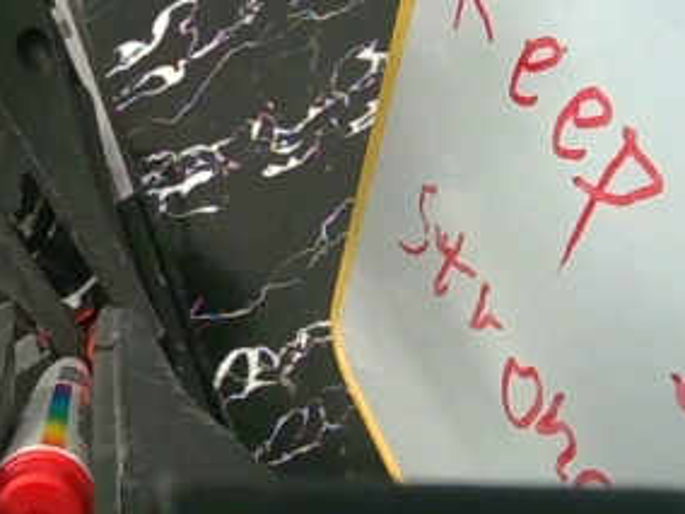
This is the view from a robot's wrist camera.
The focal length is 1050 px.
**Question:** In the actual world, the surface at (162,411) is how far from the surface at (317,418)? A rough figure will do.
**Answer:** 416 mm.

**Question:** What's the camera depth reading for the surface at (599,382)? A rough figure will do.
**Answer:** 310 mm.

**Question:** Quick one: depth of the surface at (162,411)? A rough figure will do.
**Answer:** 100 mm.

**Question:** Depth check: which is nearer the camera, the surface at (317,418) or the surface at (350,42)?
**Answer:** The surface at (317,418).

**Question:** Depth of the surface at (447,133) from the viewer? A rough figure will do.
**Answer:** 359 mm.

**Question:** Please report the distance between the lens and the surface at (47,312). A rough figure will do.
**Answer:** 234 mm.

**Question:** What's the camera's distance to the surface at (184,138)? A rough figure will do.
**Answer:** 626 mm.

